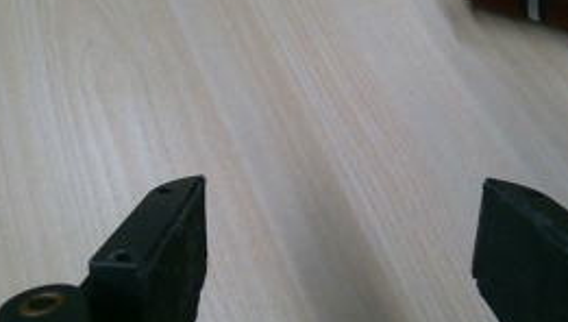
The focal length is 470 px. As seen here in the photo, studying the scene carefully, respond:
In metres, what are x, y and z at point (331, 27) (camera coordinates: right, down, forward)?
(0.018, -0.050, 0.179)

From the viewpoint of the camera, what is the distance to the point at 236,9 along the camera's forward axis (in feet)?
0.617

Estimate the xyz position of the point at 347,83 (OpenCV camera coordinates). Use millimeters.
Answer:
(23, -28, 171)

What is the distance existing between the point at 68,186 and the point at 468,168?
142 mm

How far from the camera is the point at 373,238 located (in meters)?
0.153

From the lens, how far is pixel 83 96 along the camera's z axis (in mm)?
186

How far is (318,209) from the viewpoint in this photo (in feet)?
0.521

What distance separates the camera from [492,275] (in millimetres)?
92

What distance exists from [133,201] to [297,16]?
0.092 m

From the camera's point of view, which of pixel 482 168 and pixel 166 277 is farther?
pixel 482 168

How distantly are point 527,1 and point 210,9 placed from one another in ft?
0.380

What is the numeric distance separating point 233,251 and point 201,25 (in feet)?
0.296

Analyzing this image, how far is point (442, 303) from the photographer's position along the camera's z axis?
0.472 ft

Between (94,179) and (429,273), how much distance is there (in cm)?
12.1

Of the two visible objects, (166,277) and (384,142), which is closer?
(166,277)

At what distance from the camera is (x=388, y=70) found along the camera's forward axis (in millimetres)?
171

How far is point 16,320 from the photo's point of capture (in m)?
0.063

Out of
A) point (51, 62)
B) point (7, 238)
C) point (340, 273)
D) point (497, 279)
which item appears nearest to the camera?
point (497, 279)

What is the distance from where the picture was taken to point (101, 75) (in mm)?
188

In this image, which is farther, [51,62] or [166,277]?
[51,62]

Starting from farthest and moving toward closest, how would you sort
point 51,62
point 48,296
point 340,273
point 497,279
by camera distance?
point 51,62, point 340,273, point 497,279, point 48,296

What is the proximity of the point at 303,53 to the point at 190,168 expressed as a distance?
6.0cm

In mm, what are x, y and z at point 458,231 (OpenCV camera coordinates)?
(56, 23, 150)
